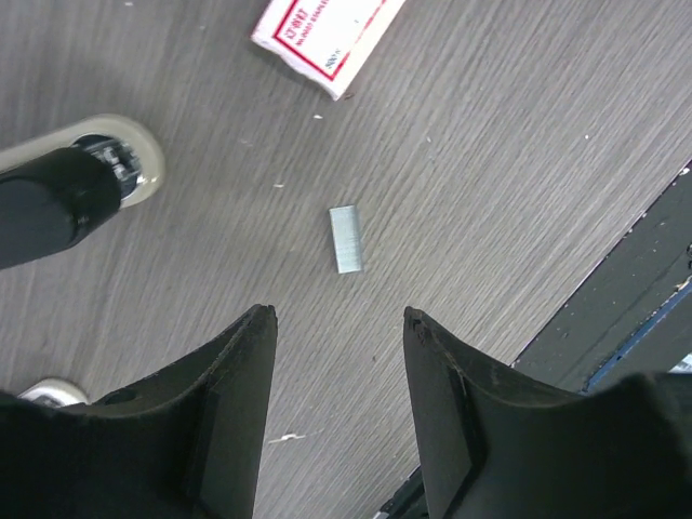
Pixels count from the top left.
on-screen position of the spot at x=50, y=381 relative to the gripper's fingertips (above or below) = below
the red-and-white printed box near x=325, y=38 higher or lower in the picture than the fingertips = higher
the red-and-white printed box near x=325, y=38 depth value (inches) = 6
